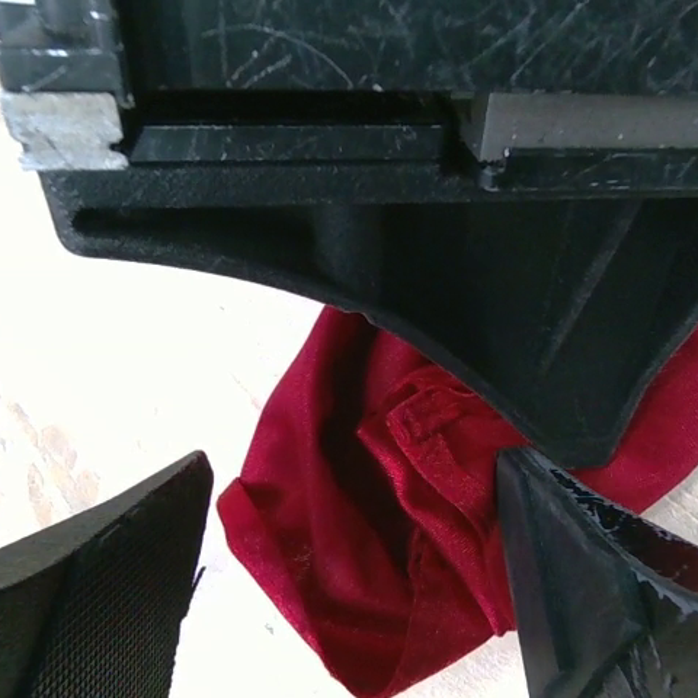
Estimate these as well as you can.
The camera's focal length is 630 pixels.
<question>fingertips—the cloth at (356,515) distance?
a. 4.6 centimetres
b. 8.3 centimetres
c. 2.6 centimetres
d. 1.5 centimetres</question>
<answer>d.</answer>
